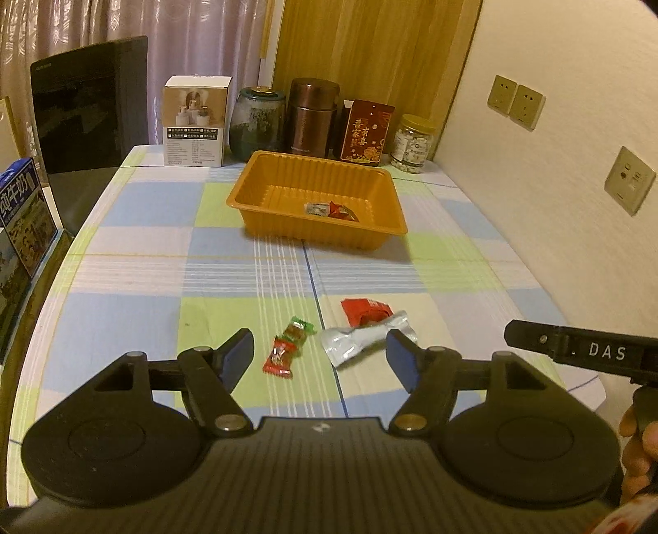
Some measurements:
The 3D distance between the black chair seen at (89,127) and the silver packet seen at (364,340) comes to 89.4 centimetres.
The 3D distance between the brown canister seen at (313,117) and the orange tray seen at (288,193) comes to 19.3 centimetres.
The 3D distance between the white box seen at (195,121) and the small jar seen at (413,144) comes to 52.4 centimetres.
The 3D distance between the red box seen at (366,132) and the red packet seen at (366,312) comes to 48.6 centimetres.
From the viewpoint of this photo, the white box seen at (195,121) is 54.5 centimetres away.
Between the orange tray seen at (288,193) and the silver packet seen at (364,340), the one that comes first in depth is the silver packet.
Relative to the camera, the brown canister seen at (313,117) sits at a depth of 63.0 centimetres.
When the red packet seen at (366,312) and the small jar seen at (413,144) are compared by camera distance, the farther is the small jar.
